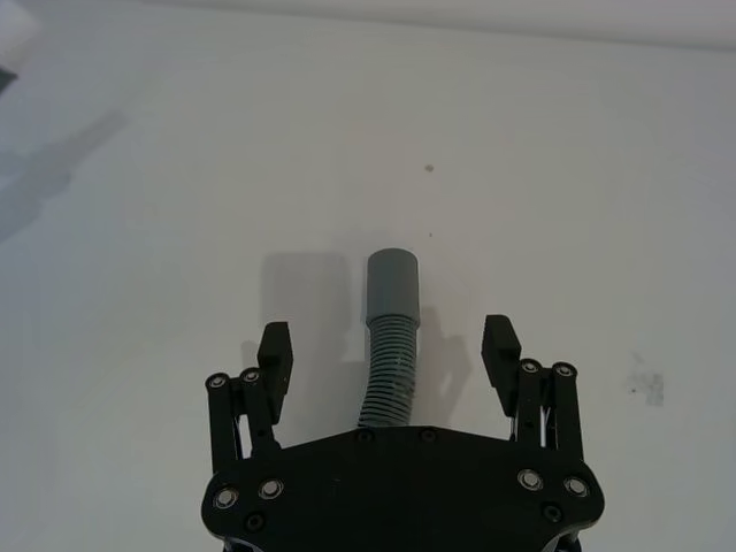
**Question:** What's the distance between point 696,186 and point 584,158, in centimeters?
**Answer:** Approximately 6.4 cm.

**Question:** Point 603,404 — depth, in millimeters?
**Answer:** Approximately 211 mm.

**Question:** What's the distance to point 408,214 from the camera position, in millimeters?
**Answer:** Approximately 271 mm.

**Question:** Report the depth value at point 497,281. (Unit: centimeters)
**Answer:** Approximately 24.6 cm.

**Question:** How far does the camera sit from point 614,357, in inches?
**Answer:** Approximately 8.7 in.

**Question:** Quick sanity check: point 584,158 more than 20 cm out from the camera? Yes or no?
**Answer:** Yes.

